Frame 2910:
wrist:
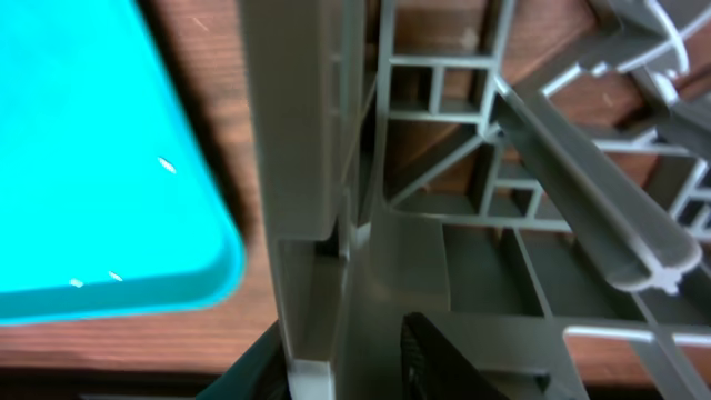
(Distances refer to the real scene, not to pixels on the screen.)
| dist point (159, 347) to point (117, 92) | 184 millimetres. |
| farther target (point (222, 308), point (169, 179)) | Point (222, 308). |
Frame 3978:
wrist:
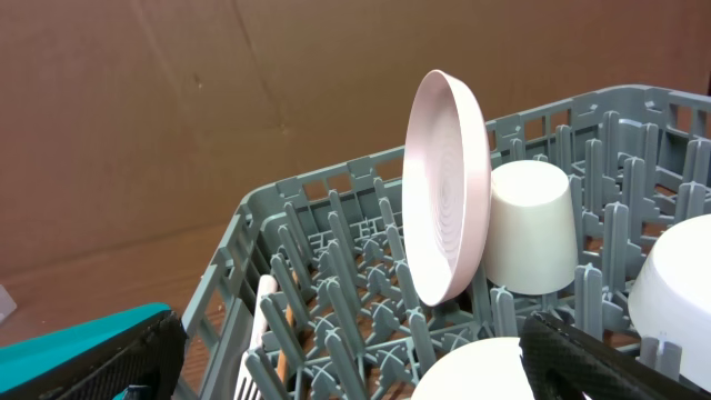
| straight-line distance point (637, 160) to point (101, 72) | 711 millimetres. |
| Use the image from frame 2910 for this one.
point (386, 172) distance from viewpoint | 158 millimetres. |
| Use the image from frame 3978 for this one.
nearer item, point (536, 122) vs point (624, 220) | Point (624, 220). |
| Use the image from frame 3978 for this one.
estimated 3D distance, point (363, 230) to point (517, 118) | 235 millimetres. |
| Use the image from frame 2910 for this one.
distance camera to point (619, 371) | 213 millimetres. |
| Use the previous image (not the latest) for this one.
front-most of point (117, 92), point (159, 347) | Point (117, 92). |
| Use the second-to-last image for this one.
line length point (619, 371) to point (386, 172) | 192 millimetres. |
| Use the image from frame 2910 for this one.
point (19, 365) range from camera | 284 millimetres. |
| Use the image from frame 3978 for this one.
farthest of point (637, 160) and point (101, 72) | Point (101, 72). |
